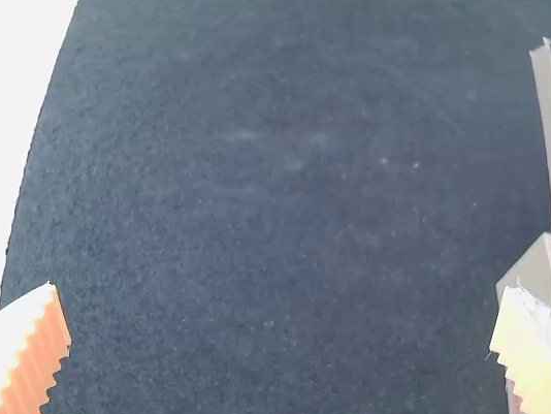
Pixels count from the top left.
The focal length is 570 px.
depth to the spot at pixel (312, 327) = 37.3 cm
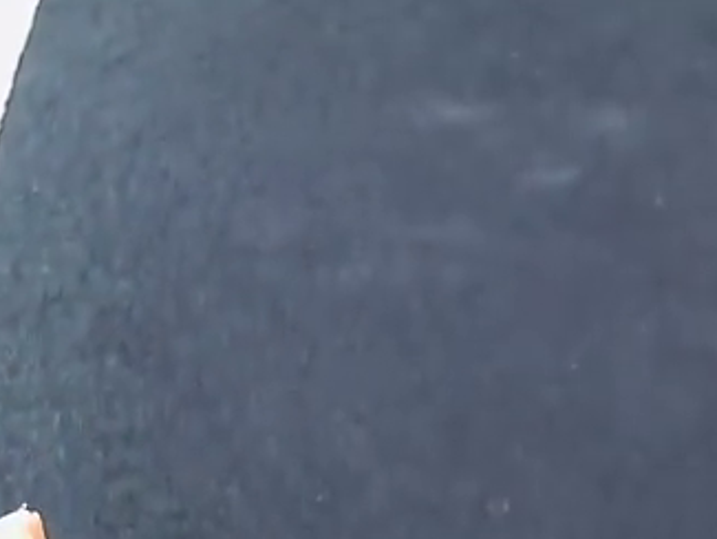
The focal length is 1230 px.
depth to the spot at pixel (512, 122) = 44.7 cm
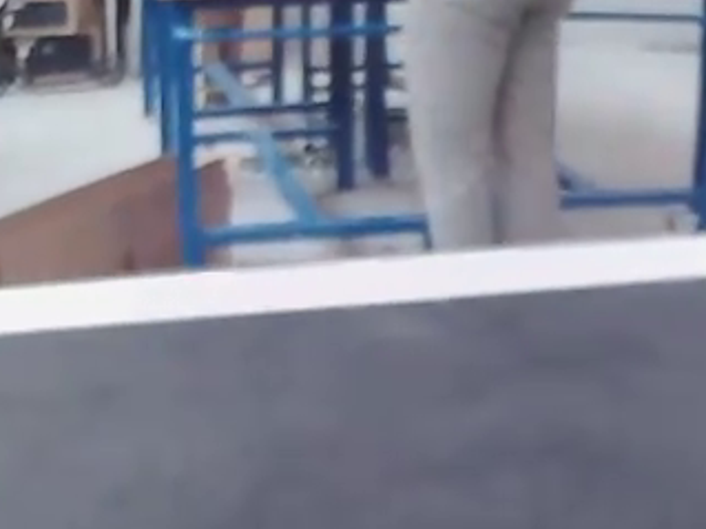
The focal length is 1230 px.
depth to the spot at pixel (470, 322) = 96.5 cm
